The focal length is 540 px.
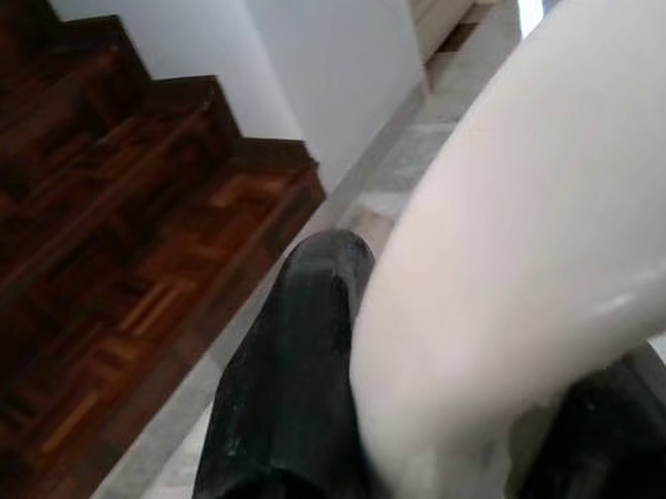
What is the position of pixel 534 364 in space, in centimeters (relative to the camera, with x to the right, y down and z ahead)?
(2.4, 1.4, 6.4)

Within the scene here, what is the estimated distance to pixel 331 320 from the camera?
0.068 metres

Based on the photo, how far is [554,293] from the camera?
0.062 meters

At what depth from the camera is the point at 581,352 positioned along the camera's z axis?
6.4cm

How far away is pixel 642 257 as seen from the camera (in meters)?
0.060

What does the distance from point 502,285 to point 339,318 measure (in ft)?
0.067

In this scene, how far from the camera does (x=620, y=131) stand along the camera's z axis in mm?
61

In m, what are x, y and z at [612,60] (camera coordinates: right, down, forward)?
(0.031, -0.021, 0.059)

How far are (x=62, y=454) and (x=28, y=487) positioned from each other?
6.3 centimetres

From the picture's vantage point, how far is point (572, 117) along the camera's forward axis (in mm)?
63

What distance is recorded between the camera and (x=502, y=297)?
0.064 meters

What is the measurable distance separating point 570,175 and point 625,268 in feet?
0.041

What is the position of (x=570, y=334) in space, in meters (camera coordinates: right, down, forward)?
(0.028, 0.010, 0.062)

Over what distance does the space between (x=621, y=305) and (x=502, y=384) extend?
17mm

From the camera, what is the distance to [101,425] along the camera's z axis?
2.911 feet

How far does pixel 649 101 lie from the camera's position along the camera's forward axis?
58 mm
